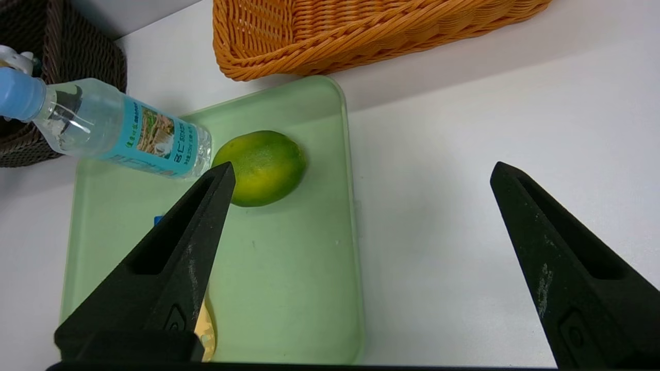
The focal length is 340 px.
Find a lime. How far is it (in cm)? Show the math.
Position in the image: (264, 155)
Endpoints: (245, 134), (279, 199)
Apparent size = √((279 − 245)² + (199 − 134)²) = 73 px
Actual size ≈ 6.2 cm
Distance = focal length × actual size ÷ apparent size = 340 × 6.2 ÷ 73 = 28.9 cm
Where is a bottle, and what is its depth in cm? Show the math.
Position in the image: (99, 125)
Endpoints: (95, 158), (111, 85)
Apparent size = √((111 − 95)² + (158 − 85)²) = 75 px
Actual size ≈ 6.0 cm
Distance = focal length × actual size ÷ apparent size = 340 × 6.0 ÷ 75 = 27.2 cm
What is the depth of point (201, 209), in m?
0.097
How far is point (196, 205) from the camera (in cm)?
10.1
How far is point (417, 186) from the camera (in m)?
0.284
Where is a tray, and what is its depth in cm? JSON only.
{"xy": [285, 295], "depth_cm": 30.3}
